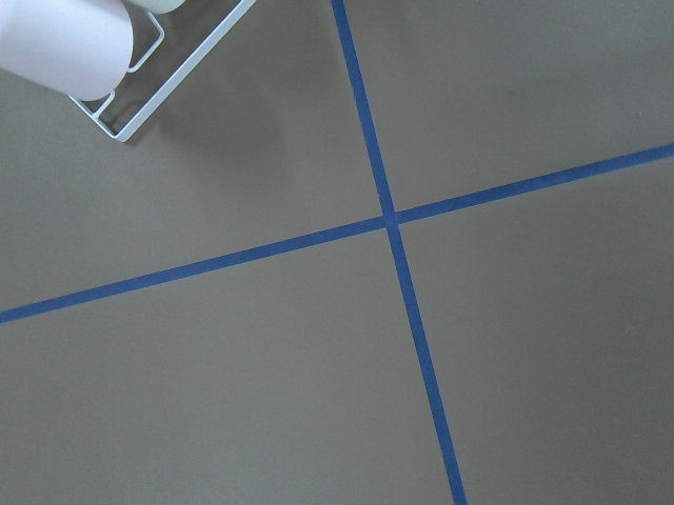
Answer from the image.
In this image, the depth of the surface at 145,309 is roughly 16.2 inches.
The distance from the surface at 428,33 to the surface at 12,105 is 14.3 inches.
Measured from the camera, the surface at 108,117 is 16.4 inches away.
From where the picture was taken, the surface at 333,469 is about 15.5 inches away.
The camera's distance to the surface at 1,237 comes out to 16.8 inches.
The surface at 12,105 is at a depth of 16.8 inches.
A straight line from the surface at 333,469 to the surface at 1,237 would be 13.7 inches long.
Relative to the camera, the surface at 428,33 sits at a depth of 15.5 inches.
